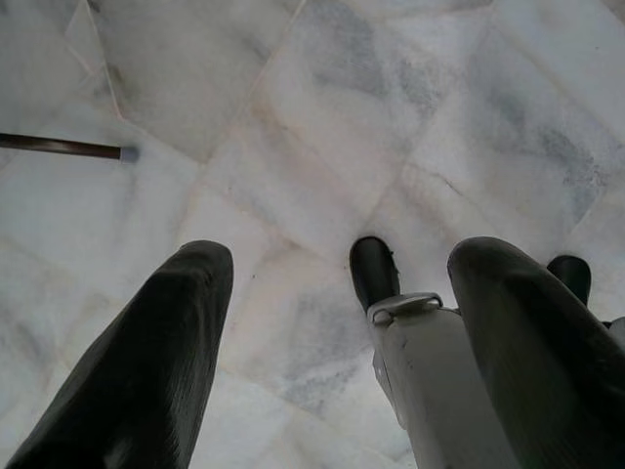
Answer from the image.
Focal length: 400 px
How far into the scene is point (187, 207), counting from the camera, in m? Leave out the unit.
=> 0.652
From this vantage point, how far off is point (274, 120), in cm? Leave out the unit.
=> 63.3
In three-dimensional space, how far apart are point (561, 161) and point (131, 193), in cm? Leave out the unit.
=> 68.5
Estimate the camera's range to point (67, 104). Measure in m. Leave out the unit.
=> 0.654
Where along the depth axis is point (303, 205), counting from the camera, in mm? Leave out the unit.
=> 640
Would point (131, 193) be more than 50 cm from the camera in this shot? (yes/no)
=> yes
